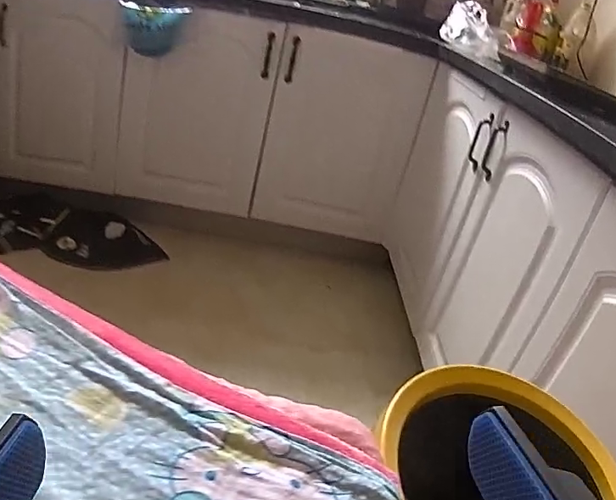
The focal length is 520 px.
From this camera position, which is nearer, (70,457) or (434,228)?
(70,457)

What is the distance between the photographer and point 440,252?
3.833 feet

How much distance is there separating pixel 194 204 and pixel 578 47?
1.293m

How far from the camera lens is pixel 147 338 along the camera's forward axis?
1.162 meters

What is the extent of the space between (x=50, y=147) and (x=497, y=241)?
1234 mm

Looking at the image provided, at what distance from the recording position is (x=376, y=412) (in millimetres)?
1132

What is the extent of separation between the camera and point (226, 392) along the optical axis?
1.078ft

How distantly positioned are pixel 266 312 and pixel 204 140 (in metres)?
0.505

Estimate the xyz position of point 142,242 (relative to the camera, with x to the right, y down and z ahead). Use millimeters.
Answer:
(-477, -24, 1460)

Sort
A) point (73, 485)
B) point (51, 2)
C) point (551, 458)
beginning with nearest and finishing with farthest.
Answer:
1. point (73, 485)
2. point (551, 458)
3. point (51, 2)

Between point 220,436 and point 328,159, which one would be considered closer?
point 220,436

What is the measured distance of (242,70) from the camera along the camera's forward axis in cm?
131.8

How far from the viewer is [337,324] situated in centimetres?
137.6

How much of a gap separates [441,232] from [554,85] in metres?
0.437

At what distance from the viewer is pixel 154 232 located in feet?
5.038

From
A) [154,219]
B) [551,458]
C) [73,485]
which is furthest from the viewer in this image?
[154,219]

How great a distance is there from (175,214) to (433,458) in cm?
121.7

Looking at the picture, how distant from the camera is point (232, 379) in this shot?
3.674ft

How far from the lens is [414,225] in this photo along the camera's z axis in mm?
1369

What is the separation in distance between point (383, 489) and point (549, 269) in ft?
1.835

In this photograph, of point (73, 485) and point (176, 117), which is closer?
point (73, 485)

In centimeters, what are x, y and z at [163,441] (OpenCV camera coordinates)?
(-8.2, 11.1, 27.9)

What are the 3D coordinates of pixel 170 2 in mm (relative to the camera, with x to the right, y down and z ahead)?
(-336, -645, 1209)
